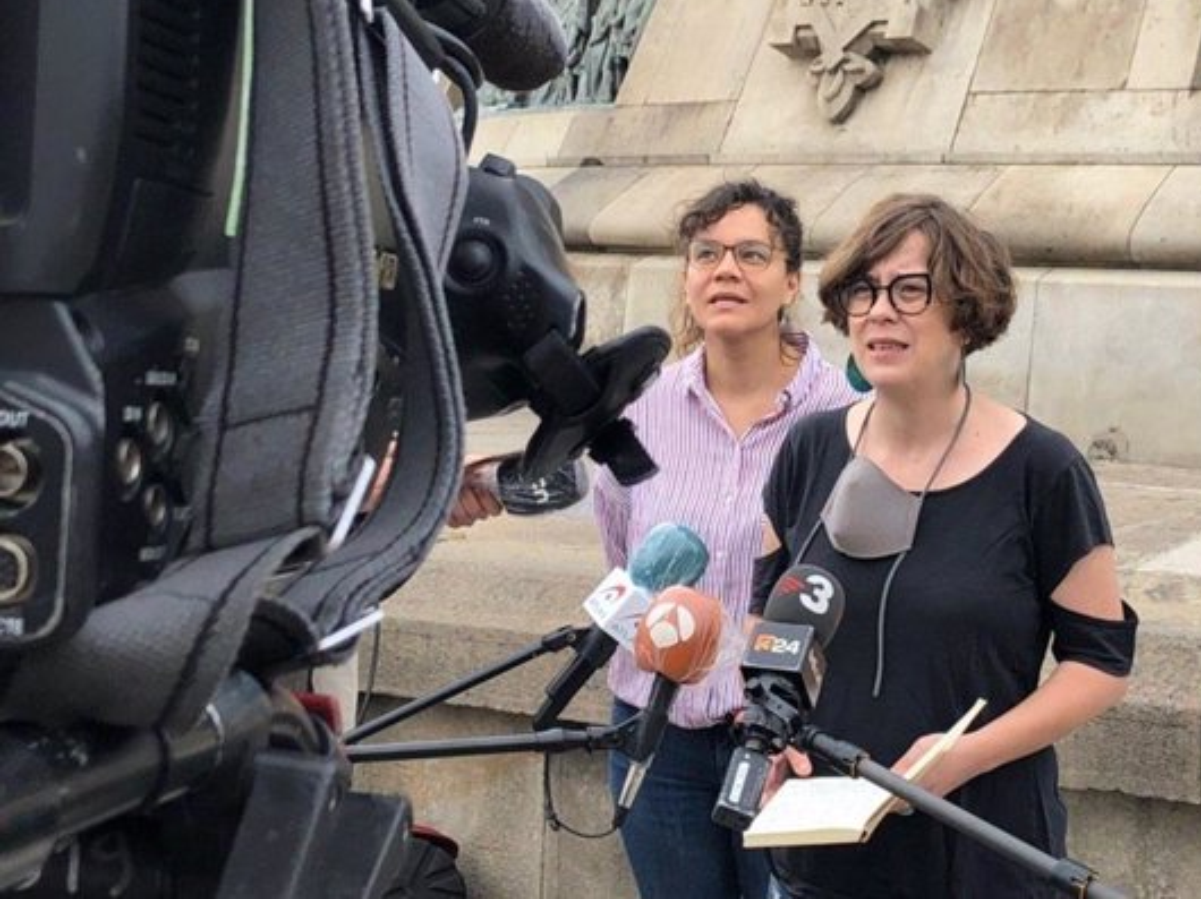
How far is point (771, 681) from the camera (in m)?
2.830
